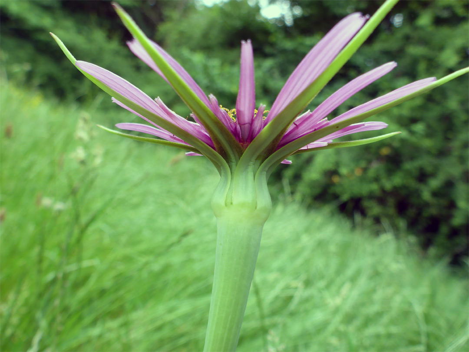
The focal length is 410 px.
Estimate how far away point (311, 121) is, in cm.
5.7
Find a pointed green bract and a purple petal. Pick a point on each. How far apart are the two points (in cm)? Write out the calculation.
Pointed green bract: pixel (152, 115), depth ≈ 5.1 cm
Purple petal: pixel (334, 103), depth ≈ 5.6 cm
Gap across the image ≈ 2.4 cm
Depth gap = 5.6 − 5.1 = 0.5 cm
Straight-line distance = √(gap across the image² + depth gap²) = √(2.4² + 0.5²) = 2.5 cm
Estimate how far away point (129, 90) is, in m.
0.05
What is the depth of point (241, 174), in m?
0.06
